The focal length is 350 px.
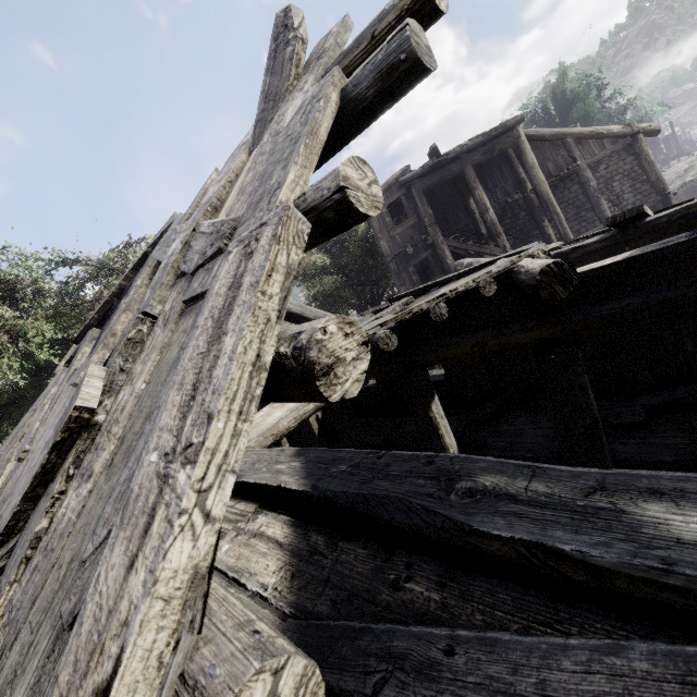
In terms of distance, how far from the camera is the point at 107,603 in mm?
776

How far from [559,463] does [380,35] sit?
20.4 ft

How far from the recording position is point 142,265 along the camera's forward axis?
204 inches

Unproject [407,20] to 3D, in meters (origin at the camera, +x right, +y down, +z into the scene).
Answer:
(0.26, -1.46, 1.55)

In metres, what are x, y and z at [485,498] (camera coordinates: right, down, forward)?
(0.48, 0.53, 1.24)

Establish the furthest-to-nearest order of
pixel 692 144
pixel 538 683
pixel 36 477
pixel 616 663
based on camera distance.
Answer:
pixel 692 144
pixel 36 477
pixel 538 683
pixel 616 663

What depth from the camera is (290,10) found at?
2646 millimetres

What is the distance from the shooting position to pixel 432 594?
1.14 m

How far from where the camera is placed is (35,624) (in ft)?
4.14

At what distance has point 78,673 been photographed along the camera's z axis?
0.73m

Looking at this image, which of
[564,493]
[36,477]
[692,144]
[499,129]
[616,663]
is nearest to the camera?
[616,663]

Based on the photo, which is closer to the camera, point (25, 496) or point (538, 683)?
point (538, 683)

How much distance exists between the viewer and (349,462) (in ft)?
6.41

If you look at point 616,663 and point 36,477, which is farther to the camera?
point 36,477

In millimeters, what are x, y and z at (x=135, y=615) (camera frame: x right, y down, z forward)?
(-401, 503, 656)

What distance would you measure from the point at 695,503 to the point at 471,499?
1.97 ft

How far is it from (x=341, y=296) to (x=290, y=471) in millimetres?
21567

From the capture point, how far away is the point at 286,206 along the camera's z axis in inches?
38.9

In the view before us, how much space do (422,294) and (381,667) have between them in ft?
19.5

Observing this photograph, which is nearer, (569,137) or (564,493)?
(564,493)

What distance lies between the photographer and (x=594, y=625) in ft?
2.88

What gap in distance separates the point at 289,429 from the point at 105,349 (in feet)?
6.40

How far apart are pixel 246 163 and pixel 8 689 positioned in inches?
120
